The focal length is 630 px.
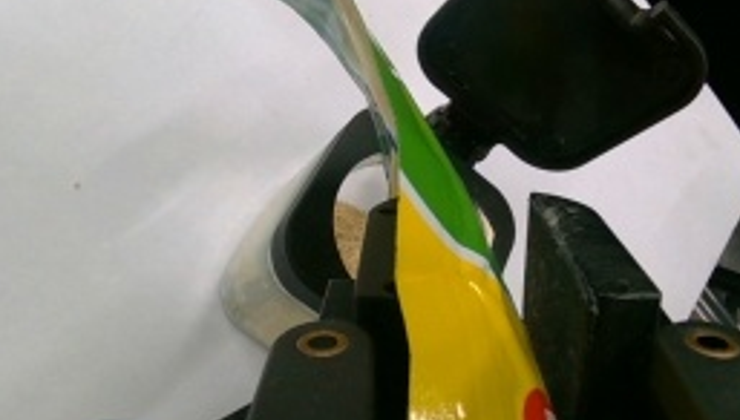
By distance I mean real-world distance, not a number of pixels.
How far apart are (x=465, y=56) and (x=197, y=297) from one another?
13.8 cm

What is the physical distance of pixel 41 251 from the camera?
0.755 ft

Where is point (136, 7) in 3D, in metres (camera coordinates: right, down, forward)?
(-0.098, -0.086, 0.274)

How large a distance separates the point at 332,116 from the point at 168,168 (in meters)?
0.082

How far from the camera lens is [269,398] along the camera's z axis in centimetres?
6.5

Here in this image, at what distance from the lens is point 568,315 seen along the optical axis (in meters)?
0.083

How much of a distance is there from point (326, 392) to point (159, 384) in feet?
0.620

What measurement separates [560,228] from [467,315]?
0.072ft

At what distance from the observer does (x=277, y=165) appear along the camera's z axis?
0.924 ft

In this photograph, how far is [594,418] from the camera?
7.9 centimetres

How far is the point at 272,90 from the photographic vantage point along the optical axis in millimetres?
291

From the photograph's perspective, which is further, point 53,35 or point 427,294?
point 53,35

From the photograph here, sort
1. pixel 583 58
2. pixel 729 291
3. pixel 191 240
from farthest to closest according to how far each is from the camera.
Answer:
pixel 729 291 → pixel 191 240 → pixel 583 58

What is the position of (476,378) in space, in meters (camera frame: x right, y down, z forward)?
(0.013, 0.021, 0.076)

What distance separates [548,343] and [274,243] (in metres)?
0.119

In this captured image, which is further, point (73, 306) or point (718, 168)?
point (718, 168)

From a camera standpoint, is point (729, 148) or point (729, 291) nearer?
point (729, 148)

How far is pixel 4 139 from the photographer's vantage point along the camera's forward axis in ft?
0.774

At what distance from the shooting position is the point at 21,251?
0.227 m

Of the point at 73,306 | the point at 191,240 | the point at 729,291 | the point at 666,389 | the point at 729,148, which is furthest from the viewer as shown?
the point at 729,291

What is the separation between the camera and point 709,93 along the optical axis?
0.454 meters

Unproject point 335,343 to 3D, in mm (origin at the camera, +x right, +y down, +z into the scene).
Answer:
(-4, 16, 76)
